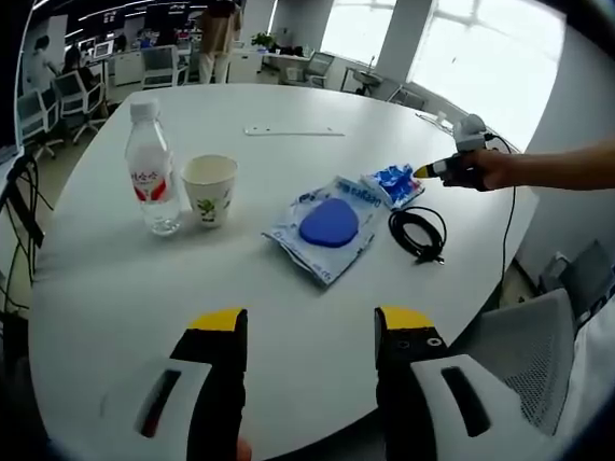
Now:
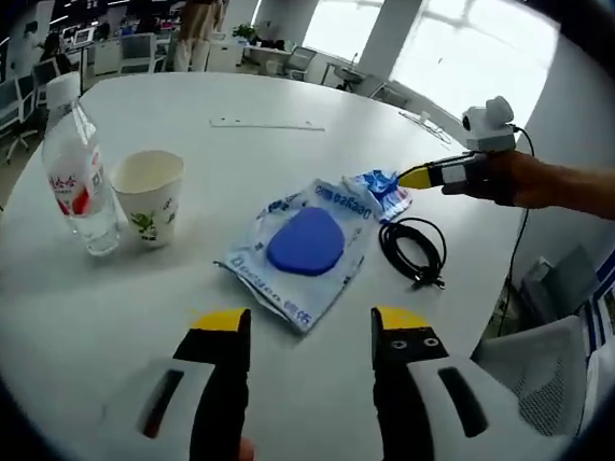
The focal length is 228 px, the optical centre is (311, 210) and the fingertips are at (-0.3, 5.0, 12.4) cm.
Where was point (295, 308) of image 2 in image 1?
[320, 268]
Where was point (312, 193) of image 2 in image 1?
[334, 187]
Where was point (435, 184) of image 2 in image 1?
[432, 175]
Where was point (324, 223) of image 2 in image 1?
[343, 210]
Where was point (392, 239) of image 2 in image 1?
[399, 224]
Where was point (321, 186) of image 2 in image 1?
[341, 182]
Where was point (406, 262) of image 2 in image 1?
[411, 242]
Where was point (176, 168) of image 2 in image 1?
[231, 168]
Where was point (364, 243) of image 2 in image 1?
[374, 225]
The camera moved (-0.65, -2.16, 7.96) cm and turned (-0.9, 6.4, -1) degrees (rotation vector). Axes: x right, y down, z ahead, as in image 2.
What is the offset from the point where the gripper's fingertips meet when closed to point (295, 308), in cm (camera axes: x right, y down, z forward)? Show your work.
In image 1: (320, 268)
Lens distortion: too large to triangulate
Estimated depth ≈ 19.0 cm
Right of the camera ≈ -1.4 cm
Down from the camera ≈ 8.7 cm
From the fingertips = (right, down, depth) - fingertips = (-1.4, 8.7, 19.0) - (-0.3, 5.0, 12.4) = (-1.1, 3.7, 6.6) cm
Between the fingers? no
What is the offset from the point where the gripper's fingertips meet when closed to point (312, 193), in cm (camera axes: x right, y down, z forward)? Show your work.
In image 1: (334, 187)
Lens distortion: small
With the camera's turn undone = (334, 187) rotated by (0.9, -6.4, 1) degrees = (309, 184)
Parallax in y = 184 - 193 = -9 px, too small to triangulate
Estimated depth ≈ 32.3 cm
Right of the camera = (x - centre x) * depth / focal length = (312 - 311) * 32.3 / 228 = 0.1 cm
Down from the camera = (y - centre y) * depth / focal length = (193 - 210) * 32.3 / 228 = -2.4 cm
From the fingertips = (right, down, depth) - fingertips = (0.1, -2.4, 32.3) - (-0.3, 5.0, 12.4) = (0.4, -7.4, 19.9) cm
Between the fingers? no
